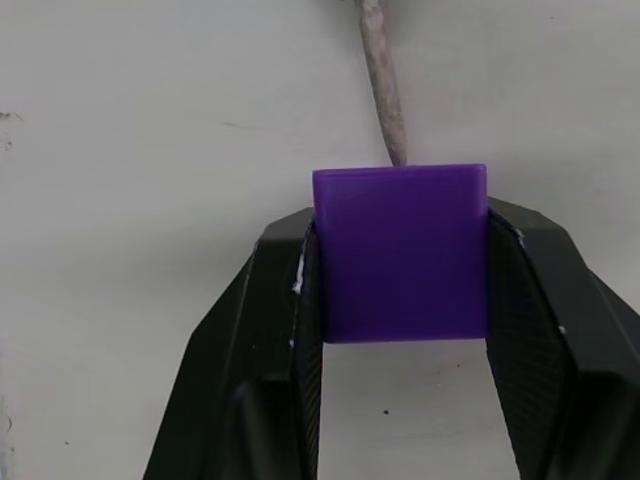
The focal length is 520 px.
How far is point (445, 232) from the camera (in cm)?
8.4
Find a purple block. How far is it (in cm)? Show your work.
Position in the image: (401, 231)
Edge pixels: (399, 168), (405, 340)
Span in the image = sqrt((405 - 399)**2 + (340 - 168)**2) = 172 px
Real span ~ 2.8 cm
Distance from the camera = focal length * real span / span in the image = 520 * 2.8 / 172 = 8.5 cm
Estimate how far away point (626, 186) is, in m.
0.114
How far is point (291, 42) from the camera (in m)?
0.119
